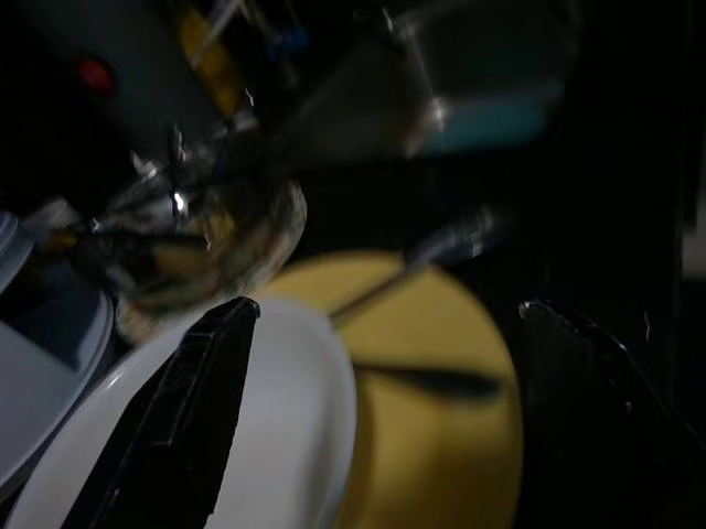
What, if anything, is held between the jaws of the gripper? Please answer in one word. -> Nothing
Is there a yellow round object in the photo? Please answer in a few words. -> Yes, there is.
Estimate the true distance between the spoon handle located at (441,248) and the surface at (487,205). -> 41 millimeters
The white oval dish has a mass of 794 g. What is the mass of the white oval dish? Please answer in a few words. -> 794 g
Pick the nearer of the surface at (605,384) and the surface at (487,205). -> The surface at (605,384)
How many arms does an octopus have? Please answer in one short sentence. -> An octopus has eight arms.
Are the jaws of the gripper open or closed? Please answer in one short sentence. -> The jaws of the gripper are open.
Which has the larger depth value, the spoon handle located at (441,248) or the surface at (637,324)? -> The spoon handle located at (441,248)
